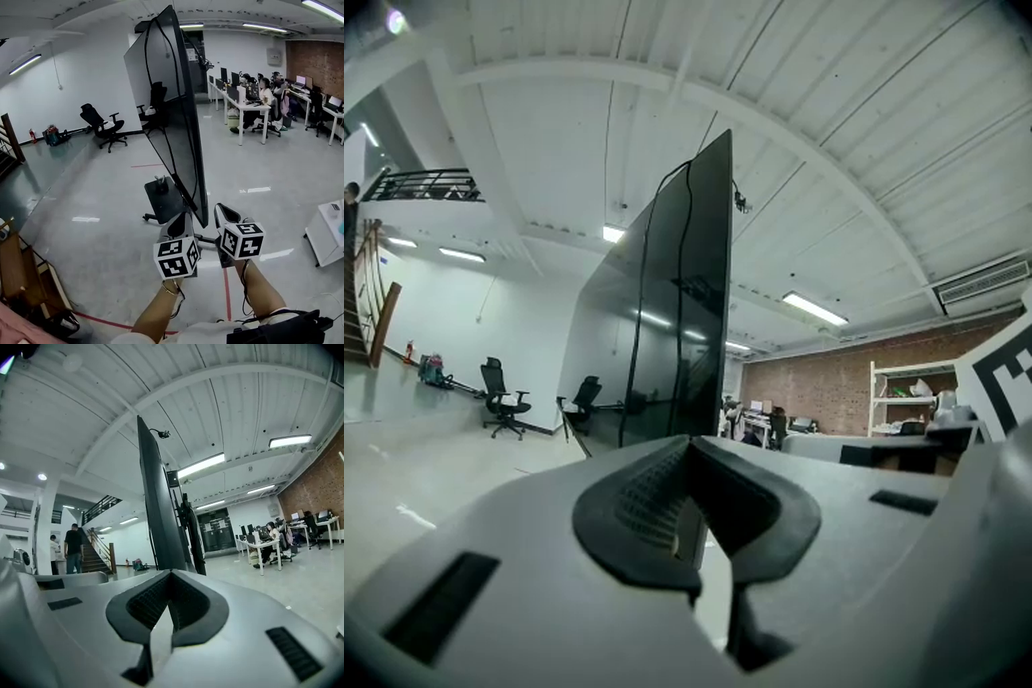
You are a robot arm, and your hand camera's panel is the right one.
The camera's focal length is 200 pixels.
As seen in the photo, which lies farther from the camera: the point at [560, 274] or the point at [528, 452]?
The point at [560, 274].
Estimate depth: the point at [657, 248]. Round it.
0.4 metres.
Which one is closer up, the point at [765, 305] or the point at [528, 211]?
The point at [528, 211].
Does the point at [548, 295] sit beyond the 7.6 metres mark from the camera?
No.
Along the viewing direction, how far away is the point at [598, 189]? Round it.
1.6 metres.
